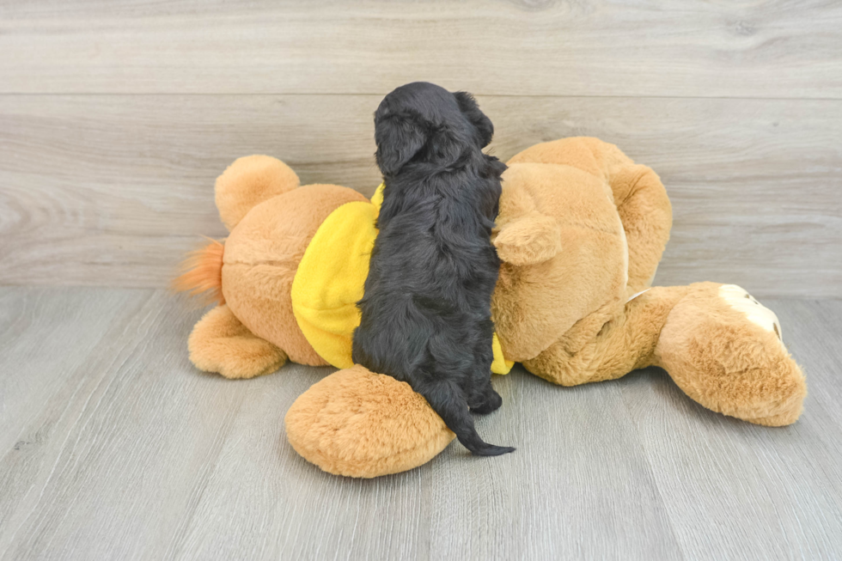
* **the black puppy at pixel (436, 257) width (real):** 3.7 inches
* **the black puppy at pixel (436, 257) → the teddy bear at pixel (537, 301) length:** 3.8 inches
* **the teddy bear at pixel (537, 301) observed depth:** 25.6 inches
